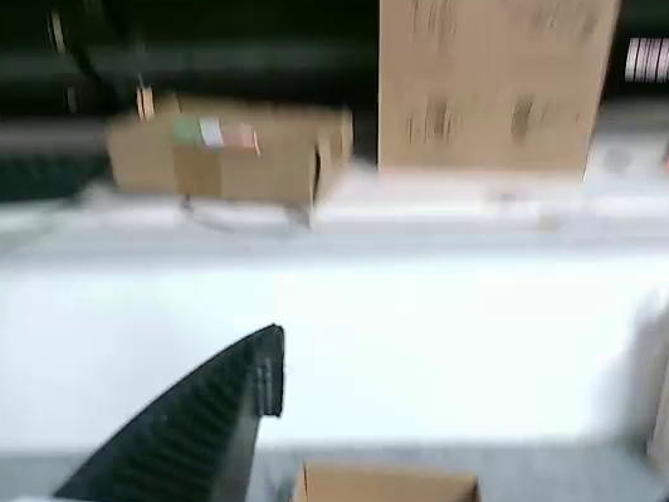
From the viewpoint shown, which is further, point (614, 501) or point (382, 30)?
point (614, 501)

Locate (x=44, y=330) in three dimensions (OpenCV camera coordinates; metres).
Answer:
(-0.279, 0.076, 0.547)

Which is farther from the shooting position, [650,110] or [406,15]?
[650,110]

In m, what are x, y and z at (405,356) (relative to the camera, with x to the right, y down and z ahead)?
(0.070, 0.104, 0.563)

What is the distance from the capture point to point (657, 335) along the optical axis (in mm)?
551

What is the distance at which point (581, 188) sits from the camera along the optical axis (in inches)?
18.74

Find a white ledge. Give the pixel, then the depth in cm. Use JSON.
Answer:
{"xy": [315, 347], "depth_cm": 55.8}

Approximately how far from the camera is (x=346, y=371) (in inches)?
22.43

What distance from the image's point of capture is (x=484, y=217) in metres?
0.468

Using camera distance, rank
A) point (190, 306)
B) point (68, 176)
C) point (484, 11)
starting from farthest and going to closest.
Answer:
point (190, 306), point (68, 176), point (484, 11)

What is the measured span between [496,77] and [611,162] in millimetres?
146

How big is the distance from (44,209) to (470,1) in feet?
1.238

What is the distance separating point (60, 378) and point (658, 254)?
0.580m

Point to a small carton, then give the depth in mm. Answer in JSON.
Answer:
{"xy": [226, 152], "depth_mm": 428}

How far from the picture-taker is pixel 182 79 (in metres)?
0.576

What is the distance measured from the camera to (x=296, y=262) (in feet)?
1.698

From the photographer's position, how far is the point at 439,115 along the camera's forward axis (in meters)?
0.476

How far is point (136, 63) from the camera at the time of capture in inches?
22.40

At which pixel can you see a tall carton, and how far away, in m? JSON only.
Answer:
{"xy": [497, 52], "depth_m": 0.448}

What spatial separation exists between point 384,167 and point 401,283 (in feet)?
0.358
